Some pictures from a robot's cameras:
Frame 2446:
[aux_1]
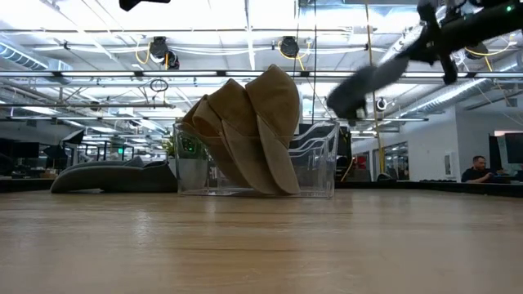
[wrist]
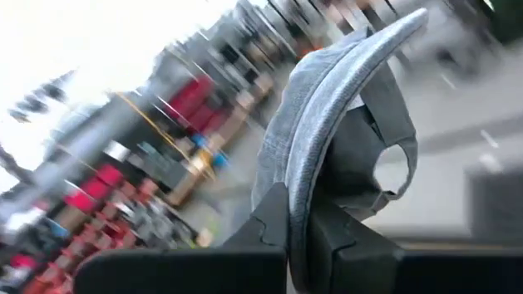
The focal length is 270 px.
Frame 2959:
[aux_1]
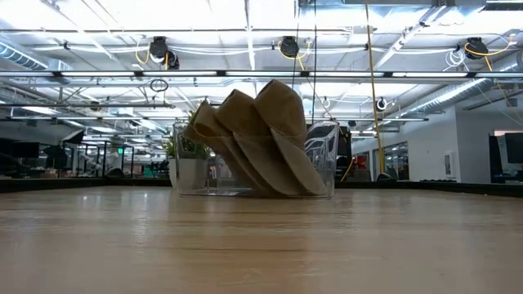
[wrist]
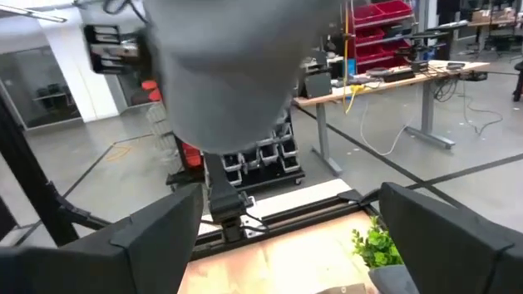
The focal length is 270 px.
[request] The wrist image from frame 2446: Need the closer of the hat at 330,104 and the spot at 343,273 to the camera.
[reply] spot at 343,273
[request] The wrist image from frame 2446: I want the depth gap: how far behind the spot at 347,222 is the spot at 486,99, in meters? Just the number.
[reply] 1.50
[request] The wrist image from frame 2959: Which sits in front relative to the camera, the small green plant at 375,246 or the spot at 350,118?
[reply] small green plant at 375,246
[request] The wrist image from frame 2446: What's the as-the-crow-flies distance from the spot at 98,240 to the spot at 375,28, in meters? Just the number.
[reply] 2.86
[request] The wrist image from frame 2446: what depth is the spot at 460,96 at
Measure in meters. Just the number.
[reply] 1.75
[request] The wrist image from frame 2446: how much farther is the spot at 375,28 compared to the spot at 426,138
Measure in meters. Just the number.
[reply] 0.58
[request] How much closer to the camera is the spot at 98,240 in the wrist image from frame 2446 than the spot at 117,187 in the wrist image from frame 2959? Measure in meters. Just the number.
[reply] 1.11
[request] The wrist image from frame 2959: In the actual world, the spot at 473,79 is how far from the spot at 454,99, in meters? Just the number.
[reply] 1.55
